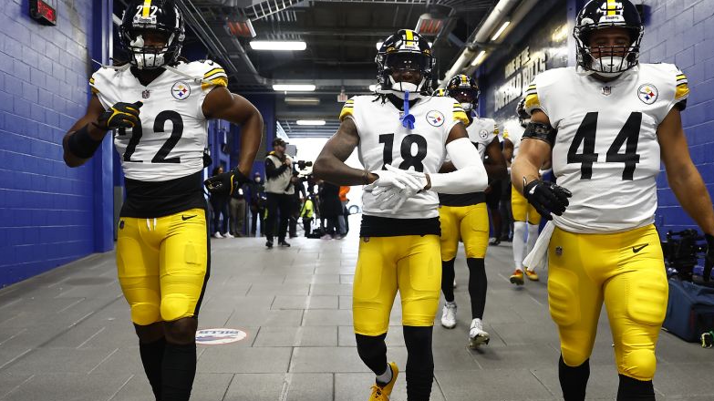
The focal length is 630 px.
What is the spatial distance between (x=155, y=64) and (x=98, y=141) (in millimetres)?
476

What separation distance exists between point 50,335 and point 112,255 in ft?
18.2

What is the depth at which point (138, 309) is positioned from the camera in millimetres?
3104

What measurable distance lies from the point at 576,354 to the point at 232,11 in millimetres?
13669

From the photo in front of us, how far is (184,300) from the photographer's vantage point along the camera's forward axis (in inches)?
114

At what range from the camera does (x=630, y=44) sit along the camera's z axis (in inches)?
104

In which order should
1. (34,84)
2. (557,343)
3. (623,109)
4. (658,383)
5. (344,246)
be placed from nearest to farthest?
1. (623,109)
2. (658,383)
3. (557,343)
4. (34,84)
5. (344,246)

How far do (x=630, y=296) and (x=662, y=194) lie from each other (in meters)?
6.47

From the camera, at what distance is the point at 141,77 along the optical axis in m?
3.18

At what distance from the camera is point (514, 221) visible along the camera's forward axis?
23.7 ft

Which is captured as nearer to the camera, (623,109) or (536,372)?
(623,109)

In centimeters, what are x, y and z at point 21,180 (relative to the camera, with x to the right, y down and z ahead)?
(-423, -24, 814)

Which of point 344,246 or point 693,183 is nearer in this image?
point 693,183

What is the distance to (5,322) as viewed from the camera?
232 inches

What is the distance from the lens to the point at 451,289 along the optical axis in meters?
5.64

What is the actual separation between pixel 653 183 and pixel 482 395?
71.0 inches

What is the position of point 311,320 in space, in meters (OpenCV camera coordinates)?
(-0.44, 1.16, 6.04)

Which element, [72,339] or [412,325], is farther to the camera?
[72,339]

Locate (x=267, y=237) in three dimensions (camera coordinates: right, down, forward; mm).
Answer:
(-1759, 741, 12532)

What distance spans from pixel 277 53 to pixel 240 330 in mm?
18356

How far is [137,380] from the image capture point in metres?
4.18

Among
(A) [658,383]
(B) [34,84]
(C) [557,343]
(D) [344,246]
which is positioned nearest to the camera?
(A) [658,383]

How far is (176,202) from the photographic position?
3020 millimetres
